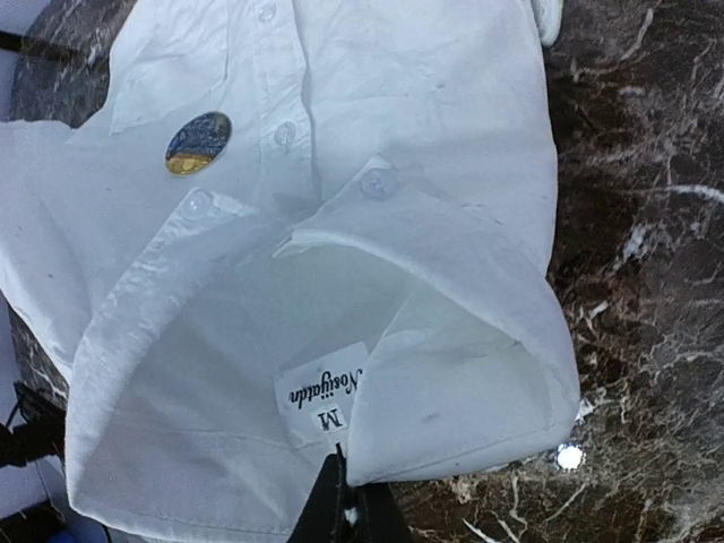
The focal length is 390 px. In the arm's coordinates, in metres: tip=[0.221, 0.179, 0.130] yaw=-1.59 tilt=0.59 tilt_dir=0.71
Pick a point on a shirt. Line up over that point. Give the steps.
Shirt: at (328, 84)
Where the gripper would land: (442, 365)
Error right in the picture ~ -0.057 m
Error up in the picture ~ 0.158 m
Picture right, in the arm's axes = (cos(yaw), sin(yaw)) = (cos(-1.59), sin(-1.59)) = (-0.019, -1.000)
Picture up, in the arm's axes = (-sin(yaw), cos(yaw)) = (1.000, -0.019)
Move = error right * picture right + error up * picture up = -0.057 * (-0.019, -1.000) + 0.158 * (1.000, -0.019) = (0.159, 0.054) m
Goal = tip + move = (0.221, 0.179) + (0.159, 0.054) = (0.380, 0.233) m
Distance to move = sqrt(0.159**2 + 0.054**2) = 0.168 m
Lined up before the move (within 0.02 m)? 0.168 >= 0.02, so no
